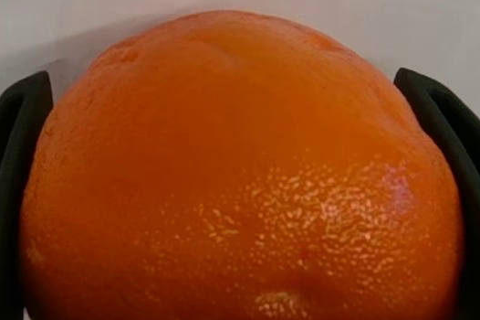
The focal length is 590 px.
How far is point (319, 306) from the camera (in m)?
0.068
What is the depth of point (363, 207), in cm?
7.1
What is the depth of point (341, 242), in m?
0.069
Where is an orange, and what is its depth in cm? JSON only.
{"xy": [241, 219], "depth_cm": 6.9}
